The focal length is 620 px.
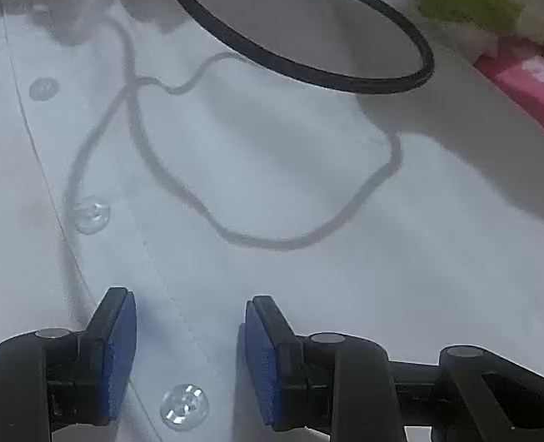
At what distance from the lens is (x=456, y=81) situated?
0.820 feet

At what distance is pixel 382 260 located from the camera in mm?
172

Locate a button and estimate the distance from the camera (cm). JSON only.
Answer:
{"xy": [182, 402], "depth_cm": 13.3}

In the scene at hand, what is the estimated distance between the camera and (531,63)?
0.312 m

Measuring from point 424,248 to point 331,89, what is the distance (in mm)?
76

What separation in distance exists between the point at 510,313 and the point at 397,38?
5.63 inches

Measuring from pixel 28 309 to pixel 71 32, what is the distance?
13.4cm

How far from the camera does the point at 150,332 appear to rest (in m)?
0.143

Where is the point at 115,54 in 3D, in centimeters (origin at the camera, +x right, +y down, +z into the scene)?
(-5.9, -6.3, 22.6)

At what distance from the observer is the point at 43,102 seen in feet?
0.661

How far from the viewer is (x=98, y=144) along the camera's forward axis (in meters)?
0.193

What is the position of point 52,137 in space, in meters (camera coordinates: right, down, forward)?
(-0.070, -0.026, 0.190)

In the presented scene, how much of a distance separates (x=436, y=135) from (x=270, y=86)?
64 mm

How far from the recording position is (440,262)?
17.6 cm

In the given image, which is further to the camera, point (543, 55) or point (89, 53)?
point (543, 55)

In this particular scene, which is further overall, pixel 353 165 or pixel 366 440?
pixel 353 165

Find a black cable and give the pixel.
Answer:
(284, 64)

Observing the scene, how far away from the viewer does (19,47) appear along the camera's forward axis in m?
0.222

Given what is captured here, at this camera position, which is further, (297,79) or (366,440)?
(297,79)
